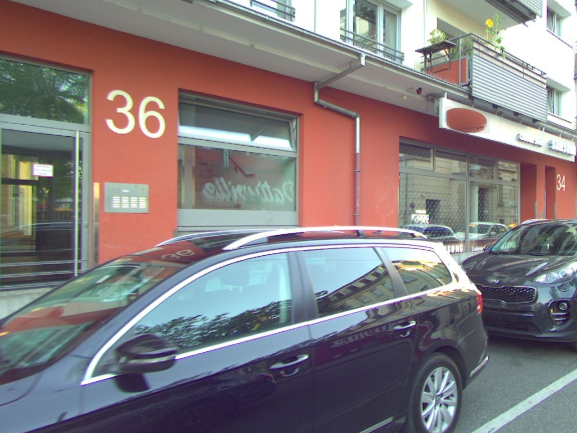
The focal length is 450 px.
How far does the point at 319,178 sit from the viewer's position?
28.4ft

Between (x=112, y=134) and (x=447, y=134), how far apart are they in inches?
317

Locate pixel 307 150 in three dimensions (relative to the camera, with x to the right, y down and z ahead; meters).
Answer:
(0.37, -1.18, 8.47)

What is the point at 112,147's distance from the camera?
252 inches

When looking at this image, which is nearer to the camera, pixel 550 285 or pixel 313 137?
pixel 550 285

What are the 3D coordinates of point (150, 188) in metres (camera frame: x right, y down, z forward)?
(-1.96, -0.38, 6.71)

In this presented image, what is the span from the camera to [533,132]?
38.2 ft

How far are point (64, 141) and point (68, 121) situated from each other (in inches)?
10.1

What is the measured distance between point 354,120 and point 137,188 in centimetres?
459

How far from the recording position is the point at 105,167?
6351mm

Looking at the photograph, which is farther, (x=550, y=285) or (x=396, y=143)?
(x=396, y=143)

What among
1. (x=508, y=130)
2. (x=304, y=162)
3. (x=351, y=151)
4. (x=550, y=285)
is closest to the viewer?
(x=550, y=285)

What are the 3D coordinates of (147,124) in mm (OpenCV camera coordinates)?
(-1997, -1269, 6695)

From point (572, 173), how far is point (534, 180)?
293cm

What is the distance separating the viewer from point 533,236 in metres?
7.28

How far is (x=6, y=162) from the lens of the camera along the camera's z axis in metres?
5.77

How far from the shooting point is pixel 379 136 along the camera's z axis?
9643mm

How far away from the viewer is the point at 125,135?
6.50 m

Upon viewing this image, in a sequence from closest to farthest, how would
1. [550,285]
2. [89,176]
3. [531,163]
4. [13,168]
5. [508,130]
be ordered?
[550,285]
[13,168]
[89,176]
[508,130]
[531,163]

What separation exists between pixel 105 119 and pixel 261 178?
382 cm

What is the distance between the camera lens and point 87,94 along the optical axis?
632 cm

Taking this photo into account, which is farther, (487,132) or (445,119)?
(487,132)

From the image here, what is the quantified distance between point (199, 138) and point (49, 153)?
2085 millimetres
